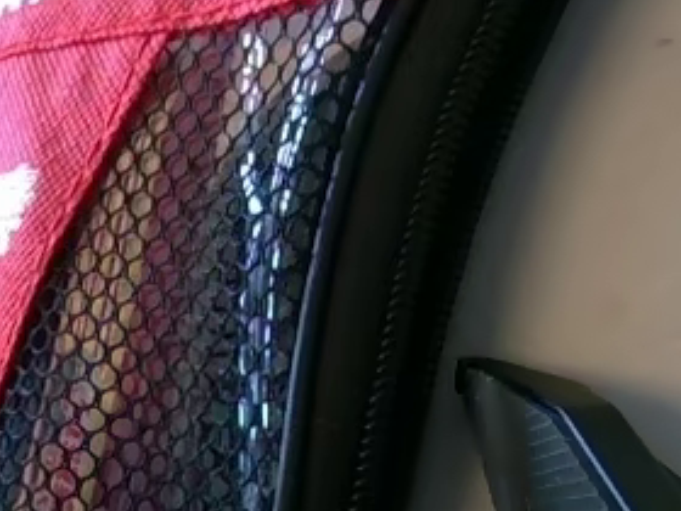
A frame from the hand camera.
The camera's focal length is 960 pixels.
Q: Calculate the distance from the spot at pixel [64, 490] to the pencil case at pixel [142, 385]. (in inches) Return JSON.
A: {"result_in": 0.9}
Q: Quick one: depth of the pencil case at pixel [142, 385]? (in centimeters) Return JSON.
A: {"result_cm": 14.9}
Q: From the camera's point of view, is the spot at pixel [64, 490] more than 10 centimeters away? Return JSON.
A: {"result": true}
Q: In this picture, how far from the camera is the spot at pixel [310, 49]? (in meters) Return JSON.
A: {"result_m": 0.145}
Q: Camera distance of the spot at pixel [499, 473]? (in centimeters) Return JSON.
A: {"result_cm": 12.6}
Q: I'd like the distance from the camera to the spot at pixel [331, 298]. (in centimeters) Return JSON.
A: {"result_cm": 13.4}
